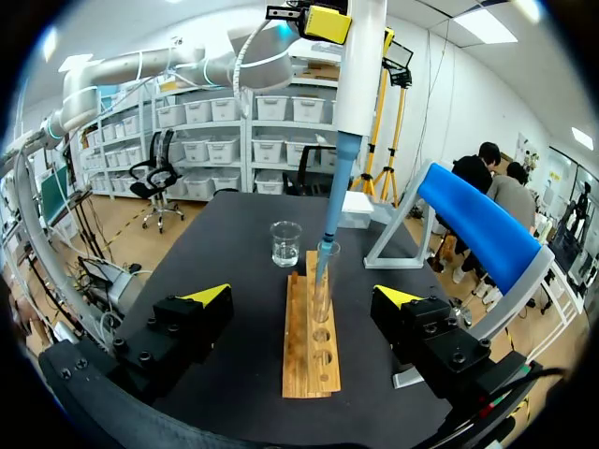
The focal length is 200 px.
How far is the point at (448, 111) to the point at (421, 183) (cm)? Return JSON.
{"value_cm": 262.8}

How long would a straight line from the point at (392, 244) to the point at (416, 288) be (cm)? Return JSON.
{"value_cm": 16.6}

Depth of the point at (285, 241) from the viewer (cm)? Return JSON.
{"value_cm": 38.8}

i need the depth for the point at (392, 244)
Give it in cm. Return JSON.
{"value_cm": 52.0}

